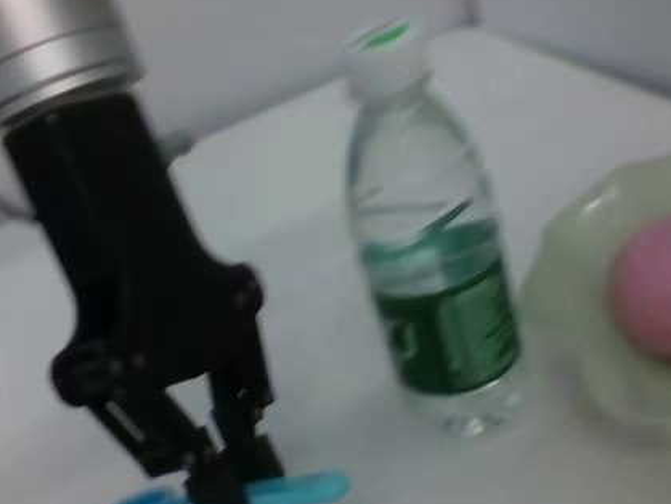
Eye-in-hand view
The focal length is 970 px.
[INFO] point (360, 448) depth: 17 in.
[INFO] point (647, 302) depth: 16 in.
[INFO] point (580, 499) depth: 15 in.
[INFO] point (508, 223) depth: 22 in.
